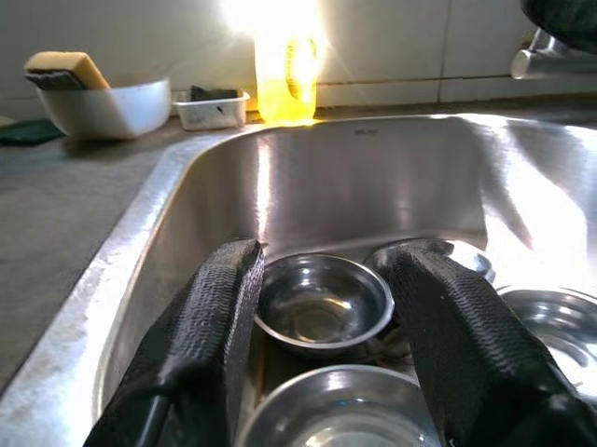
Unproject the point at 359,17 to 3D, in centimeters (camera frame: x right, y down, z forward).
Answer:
(7.5, -26.5, 48.7)

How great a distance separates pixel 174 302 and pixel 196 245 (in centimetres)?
25.8

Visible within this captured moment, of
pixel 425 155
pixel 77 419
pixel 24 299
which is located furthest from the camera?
pixel 425 155

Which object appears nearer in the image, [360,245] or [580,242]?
[580,242]

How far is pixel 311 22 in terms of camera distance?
48.3 cm

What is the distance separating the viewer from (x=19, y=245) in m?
0.217

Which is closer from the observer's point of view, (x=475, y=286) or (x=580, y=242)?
(x=475, y=286)

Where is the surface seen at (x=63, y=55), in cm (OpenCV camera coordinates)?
(-22.8, -16.0, 36.2)

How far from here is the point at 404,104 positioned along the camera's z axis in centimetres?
53.7

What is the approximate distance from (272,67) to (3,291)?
35.4 centimetres

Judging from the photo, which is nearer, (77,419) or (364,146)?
(77,419)

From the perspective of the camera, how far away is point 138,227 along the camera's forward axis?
0.231 metres

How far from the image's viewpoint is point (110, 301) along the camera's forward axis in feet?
0.547

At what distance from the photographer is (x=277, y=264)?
479 mm

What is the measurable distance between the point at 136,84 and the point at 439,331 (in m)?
0.518

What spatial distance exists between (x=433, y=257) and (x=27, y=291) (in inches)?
7.19

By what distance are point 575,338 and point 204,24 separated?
0.555m

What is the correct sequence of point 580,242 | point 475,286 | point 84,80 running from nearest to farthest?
point 475,286 → point 84,80 → point 580,242

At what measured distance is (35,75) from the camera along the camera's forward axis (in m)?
0.363

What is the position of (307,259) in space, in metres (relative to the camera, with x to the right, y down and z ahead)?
(0.007, 0.048, 0.485)

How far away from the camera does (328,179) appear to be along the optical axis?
50.5 cm

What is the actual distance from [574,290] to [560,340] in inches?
2.47

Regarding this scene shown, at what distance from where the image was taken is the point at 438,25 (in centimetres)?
50.1
